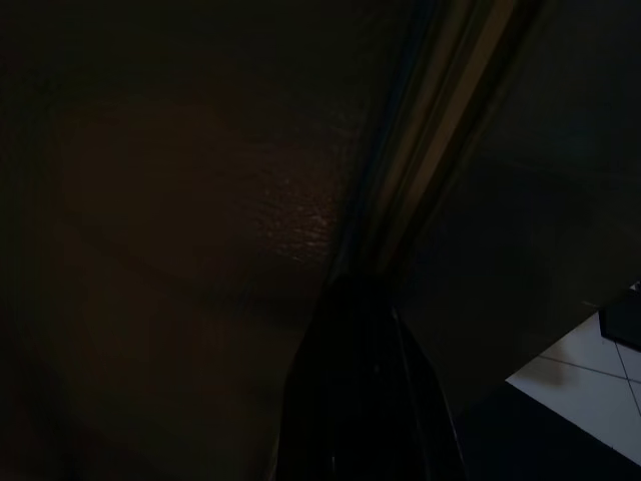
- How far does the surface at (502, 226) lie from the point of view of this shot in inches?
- The camera is 3.3 inches from the surface at (502, 226).
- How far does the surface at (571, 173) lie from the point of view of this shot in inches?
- The camera is 3.0 inches from the surface at (571, 173).
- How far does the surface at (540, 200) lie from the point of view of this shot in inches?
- The camera is 3.1 inches from the surface at (540, 200).
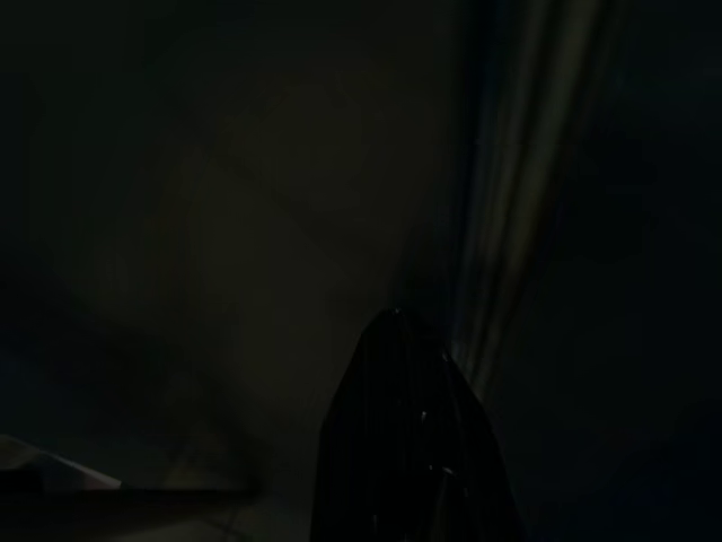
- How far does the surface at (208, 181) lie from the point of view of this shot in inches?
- The camera is 2.9 inches from the surface at (208, 181).
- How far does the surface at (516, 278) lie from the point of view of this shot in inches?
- The camera is 3.2 inches from the surface at (516, 278).
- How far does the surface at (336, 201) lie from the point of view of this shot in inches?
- The camera is 2.9 inches from the surface at (336, 201).
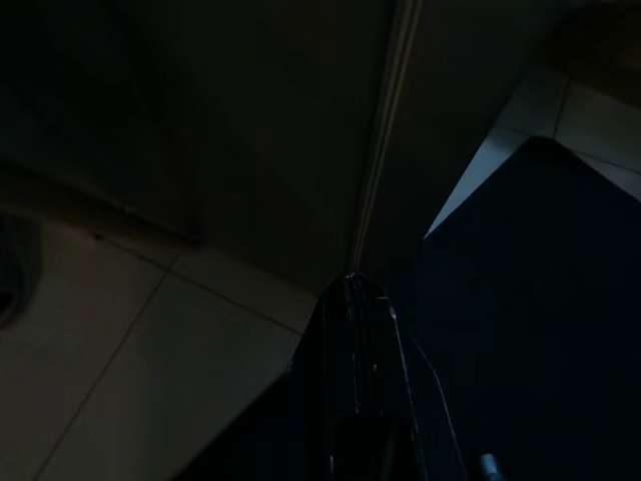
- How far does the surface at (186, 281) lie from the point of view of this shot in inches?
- The camera is 31.5 inches from the surface at (186, 281).
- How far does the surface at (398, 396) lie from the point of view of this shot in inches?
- The camera is 2.7 inches from the surface at (398, 396).
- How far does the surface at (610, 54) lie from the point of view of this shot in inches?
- The camera is 31.8 inches from the surface at (610, 54).
